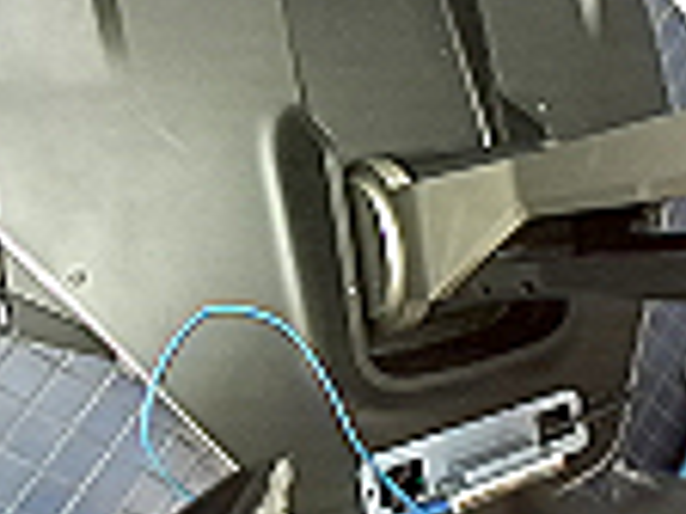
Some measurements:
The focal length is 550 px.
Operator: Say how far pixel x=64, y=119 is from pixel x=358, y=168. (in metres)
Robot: roughly 0.197m
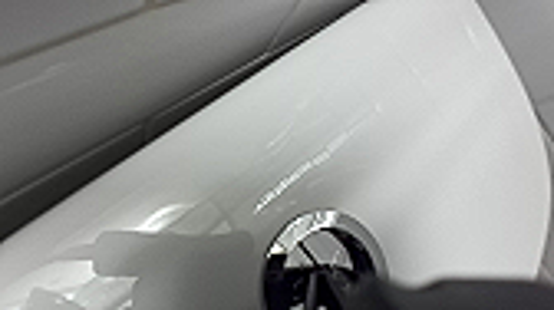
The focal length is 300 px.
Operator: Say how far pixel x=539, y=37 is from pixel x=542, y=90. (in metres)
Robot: roughly 0.046m
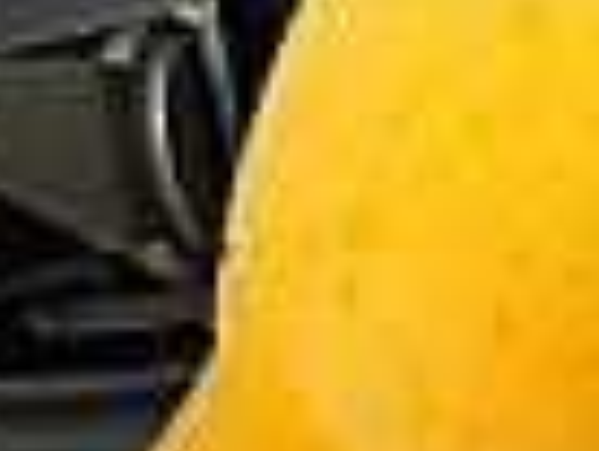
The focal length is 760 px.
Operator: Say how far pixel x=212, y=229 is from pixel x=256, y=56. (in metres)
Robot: roughly 0.090m
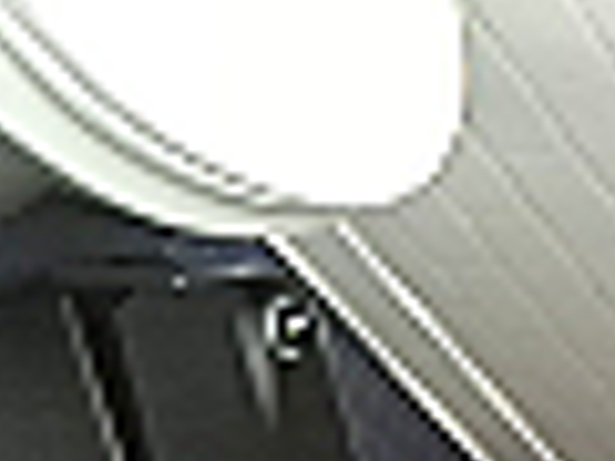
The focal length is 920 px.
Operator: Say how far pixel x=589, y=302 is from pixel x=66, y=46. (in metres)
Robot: roughly 0.806m
